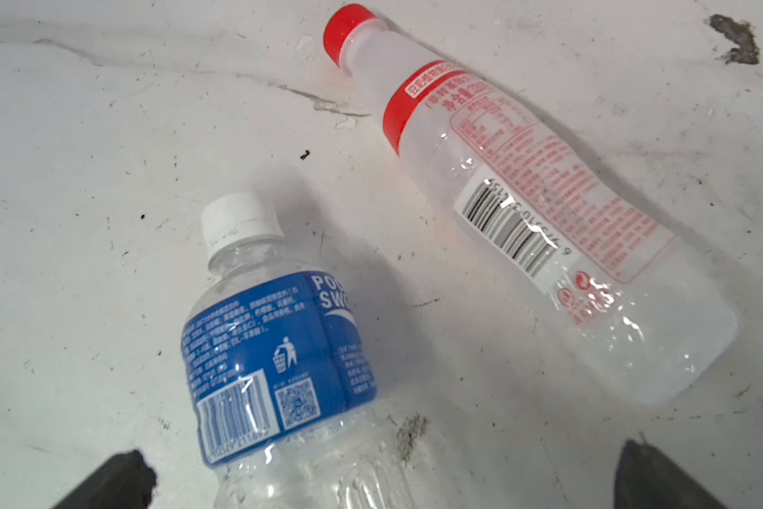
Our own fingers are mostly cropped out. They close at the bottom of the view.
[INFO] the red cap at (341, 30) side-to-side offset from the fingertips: 19 mm left
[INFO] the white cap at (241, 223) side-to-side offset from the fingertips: 54 mm left
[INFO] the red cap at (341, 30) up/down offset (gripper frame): 45 mm up
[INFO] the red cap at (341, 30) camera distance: 243 mm
